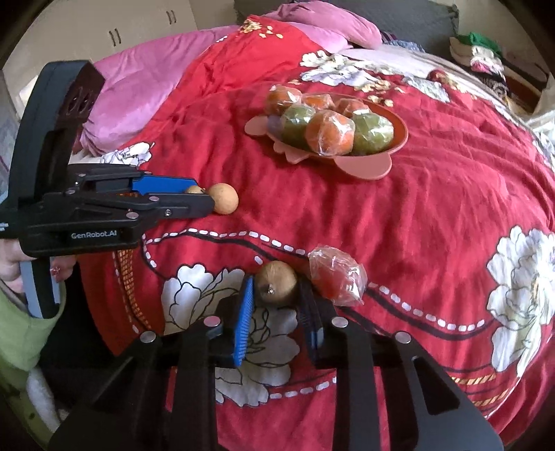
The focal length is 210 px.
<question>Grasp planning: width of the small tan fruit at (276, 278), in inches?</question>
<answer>0.9 inches</answer>
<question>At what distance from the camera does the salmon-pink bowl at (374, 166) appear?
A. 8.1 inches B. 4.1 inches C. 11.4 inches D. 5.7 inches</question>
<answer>D. 5.7 inches</answer>
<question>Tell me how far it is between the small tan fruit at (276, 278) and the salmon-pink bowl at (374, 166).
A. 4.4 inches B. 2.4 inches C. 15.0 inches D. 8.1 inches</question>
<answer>A. 4.4 inches</answer>
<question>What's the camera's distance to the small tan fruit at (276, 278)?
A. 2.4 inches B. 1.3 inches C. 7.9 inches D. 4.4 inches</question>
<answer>D. 4.4 inches</answer>
